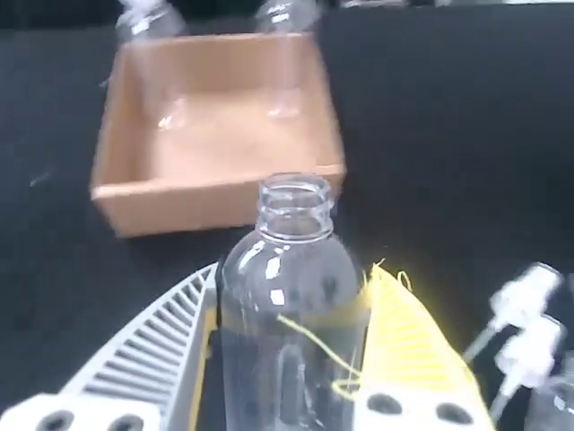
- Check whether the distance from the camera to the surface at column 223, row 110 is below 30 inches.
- yes
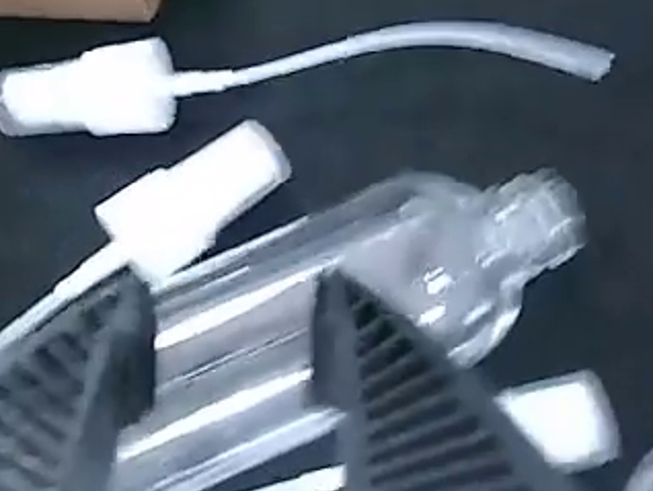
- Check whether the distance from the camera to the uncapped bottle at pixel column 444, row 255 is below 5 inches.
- no
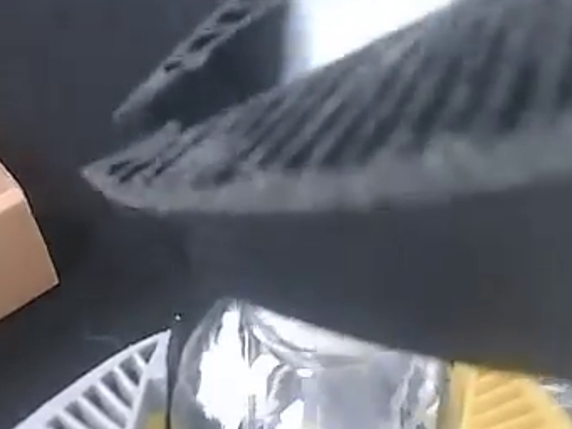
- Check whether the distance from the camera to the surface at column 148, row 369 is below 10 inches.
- yes
